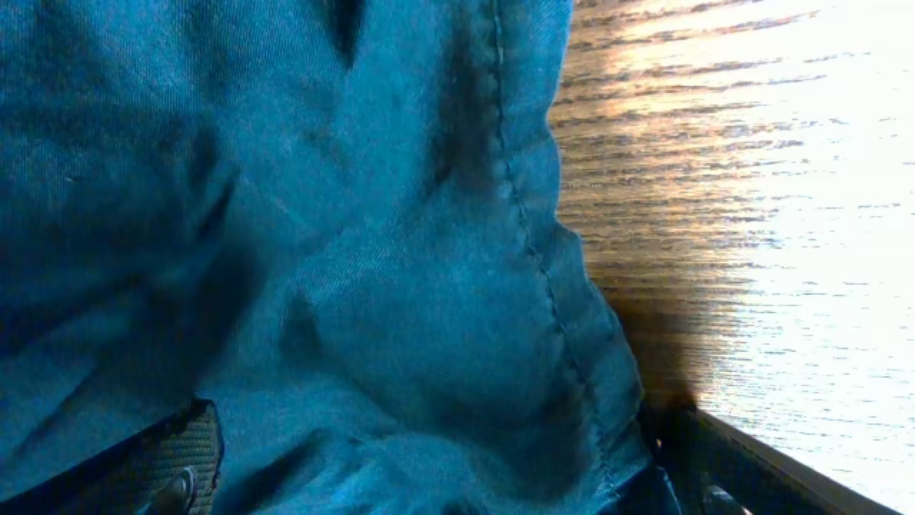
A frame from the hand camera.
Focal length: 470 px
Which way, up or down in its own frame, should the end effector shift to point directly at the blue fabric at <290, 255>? up
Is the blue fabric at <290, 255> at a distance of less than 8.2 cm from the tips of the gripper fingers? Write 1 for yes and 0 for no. 1
